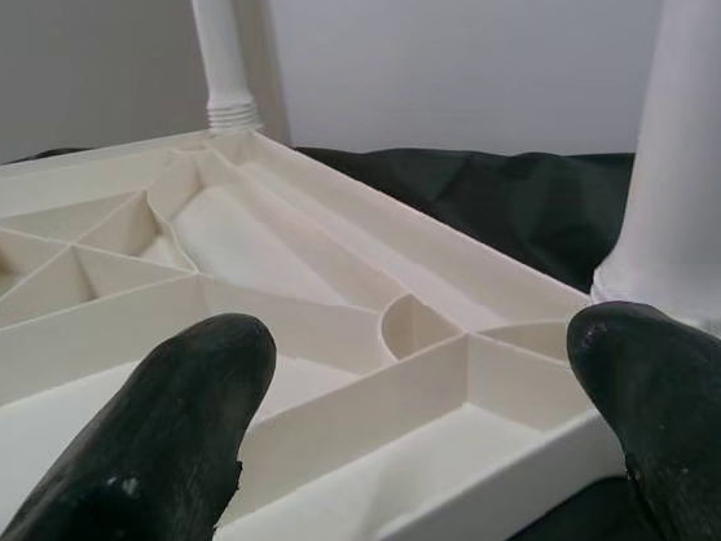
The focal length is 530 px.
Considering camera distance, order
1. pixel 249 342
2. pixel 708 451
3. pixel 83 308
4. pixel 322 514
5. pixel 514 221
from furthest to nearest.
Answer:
1. pixel 514 221
2. pixel 83 308
3. pixel 322 514
4. pixel 249 342
5. pixel 708 451

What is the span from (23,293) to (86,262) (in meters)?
0.038

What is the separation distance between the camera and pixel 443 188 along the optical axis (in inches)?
17.64

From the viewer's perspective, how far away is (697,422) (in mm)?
65

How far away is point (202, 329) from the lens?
8.9cm

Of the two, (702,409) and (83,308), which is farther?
(83,308)

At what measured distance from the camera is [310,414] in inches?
6.56

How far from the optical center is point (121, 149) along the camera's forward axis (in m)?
0.484

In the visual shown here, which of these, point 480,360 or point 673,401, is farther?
point 480,360

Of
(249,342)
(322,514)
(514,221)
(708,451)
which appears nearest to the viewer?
(708,451)

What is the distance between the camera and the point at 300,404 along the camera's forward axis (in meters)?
0.166

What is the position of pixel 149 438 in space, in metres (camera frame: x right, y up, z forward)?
(-0.025, -0.020, 0.063)

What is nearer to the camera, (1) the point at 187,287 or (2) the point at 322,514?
(2) the point at 322,514

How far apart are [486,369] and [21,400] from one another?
0.194 m

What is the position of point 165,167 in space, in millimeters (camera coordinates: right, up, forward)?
(-170, 90, 463)

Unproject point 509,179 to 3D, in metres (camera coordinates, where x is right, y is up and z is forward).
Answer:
(0.131, 0.080, 0.455)

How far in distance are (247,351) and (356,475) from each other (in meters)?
0.099

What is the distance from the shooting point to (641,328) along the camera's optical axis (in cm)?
8.2

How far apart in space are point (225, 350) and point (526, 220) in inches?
12.71

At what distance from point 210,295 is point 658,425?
214mm

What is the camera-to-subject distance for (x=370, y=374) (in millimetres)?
176

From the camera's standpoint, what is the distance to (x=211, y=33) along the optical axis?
0.520 meters

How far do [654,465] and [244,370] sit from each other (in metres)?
0.063
